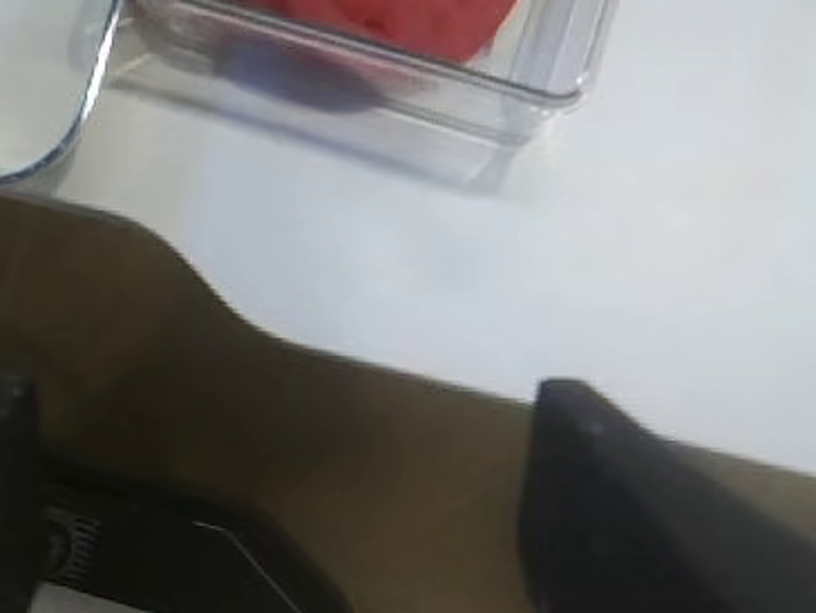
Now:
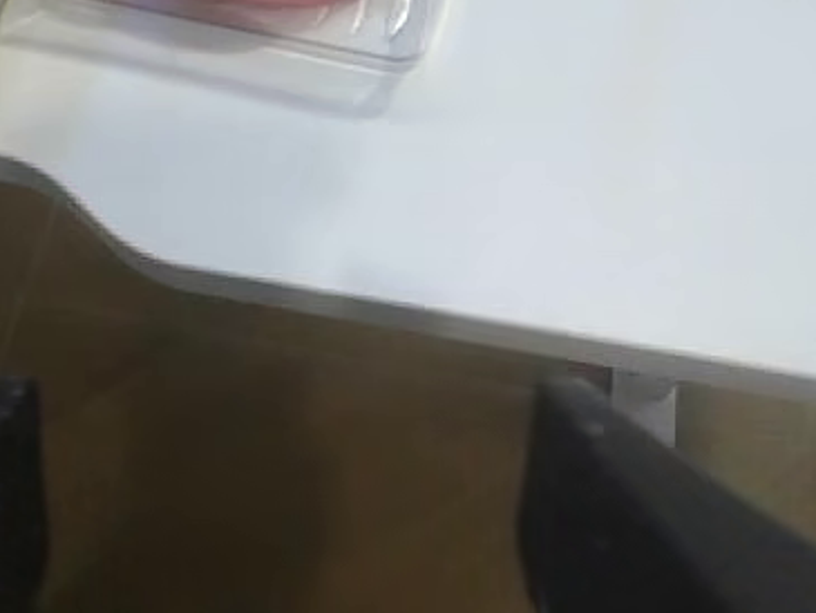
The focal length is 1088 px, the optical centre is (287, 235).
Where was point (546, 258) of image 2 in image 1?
[650, 354]
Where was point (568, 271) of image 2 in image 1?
[671, 370]
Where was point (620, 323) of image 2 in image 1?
[717, 426]
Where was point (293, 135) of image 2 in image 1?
[404, 208]
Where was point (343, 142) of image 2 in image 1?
[453, 218]
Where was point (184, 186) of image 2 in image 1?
[296, 260]
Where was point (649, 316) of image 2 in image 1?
[746, 420]
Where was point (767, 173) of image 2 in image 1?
out of view
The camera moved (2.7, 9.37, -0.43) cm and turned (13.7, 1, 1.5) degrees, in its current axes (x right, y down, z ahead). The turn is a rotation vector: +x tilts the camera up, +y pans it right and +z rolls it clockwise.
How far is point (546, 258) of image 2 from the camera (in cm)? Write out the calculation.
Match in image 1: (650, 354)
Lens distortion: small
With the camera's turn undone = (650, 354) rotated by (-13.7, -1, -1.5) degrees = (655, 618)
Disparity in y = 618 − 258 = 360 px
Pixels from centre = 618 − 235 = 383 px
Depth = (focal length × move down − pixels from centre × move ahead) / disparity = (1088 × 9.37 − 383 × (-0.43)) / 360 = (10194.56 − (-164.69)) / 360 = 10359.25 / 360 = 28.8 cm
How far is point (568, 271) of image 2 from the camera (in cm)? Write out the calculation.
Match in image 1: (671, 370)
Lens distortion: small
With the camera's turn undone = (671, 370) rotated by (-13.7, -1, -1.5) degrees = (679, 635)
Disparity in y = 635 − 271 = 364 px
Pixels from centre = 635 − 235 = 400 px
Depth = (focal length × move down − pixels from centre × move ahead) / disparity = (1088 × 9.37 − 400 × (-0.43)) / 364 = (10194.56 − (-172)) / 364 = 10366.56 / 364 = 28.5 cm
